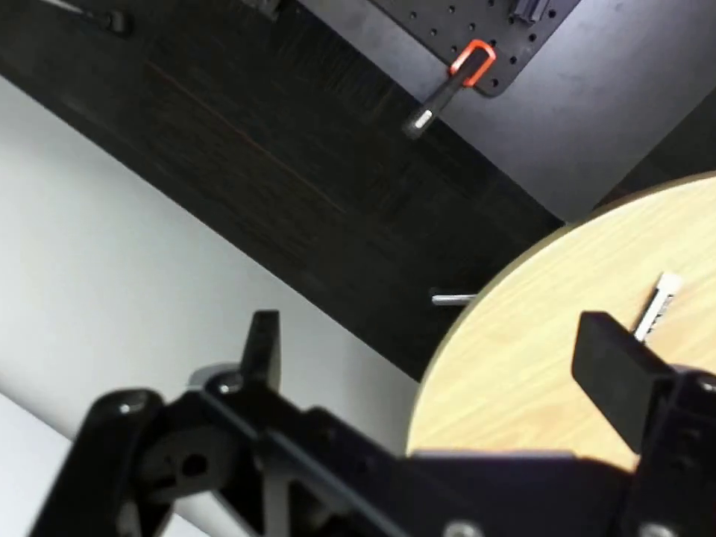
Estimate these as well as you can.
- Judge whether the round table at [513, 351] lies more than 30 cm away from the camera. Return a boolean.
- True
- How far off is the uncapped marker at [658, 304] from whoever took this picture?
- 60.0 cm.
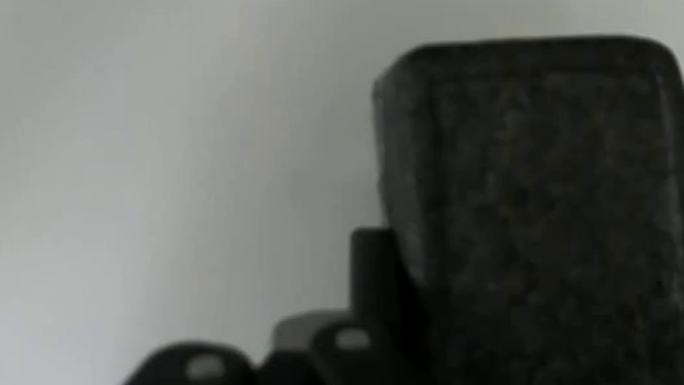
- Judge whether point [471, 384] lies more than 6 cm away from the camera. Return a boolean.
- True
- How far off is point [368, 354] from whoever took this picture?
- 12.1 cm.
